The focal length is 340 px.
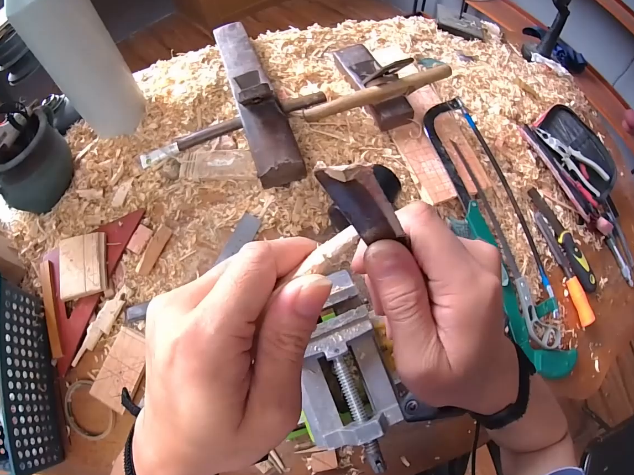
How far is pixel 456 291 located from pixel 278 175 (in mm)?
318

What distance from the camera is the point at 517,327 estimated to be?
389 mm

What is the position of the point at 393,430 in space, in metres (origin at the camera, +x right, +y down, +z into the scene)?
(0.100, 0.229, 0.354)

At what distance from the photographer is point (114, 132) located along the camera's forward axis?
1.583 ft

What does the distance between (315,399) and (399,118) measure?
39.4cm

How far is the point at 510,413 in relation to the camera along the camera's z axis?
0.180 m

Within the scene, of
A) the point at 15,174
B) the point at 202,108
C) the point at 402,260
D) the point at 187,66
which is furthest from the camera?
the point at 187,66

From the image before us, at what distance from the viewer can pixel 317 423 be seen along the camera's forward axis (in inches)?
10.72

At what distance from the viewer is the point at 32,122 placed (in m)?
0.347

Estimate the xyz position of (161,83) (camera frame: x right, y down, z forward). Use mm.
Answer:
(-274, -286, 527)

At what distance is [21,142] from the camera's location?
338mm

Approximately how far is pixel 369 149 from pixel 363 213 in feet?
1.179

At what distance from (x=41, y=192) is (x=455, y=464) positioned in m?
0.893

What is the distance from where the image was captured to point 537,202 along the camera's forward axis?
0.480m

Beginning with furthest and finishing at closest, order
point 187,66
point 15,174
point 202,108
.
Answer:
point 187,66 → point 202,108 → point 15,174

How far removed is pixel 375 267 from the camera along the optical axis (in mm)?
146

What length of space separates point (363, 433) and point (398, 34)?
27.94 inches

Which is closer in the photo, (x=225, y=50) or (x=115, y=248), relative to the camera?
(x=115, y=248)

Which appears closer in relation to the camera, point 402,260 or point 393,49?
point 402,260

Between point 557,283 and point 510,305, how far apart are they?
0.433 ft

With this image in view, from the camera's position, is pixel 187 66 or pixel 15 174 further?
pixel 187 66

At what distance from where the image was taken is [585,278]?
421mm

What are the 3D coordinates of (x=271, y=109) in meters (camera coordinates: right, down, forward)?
(-0.059, -0.177, 0.442)
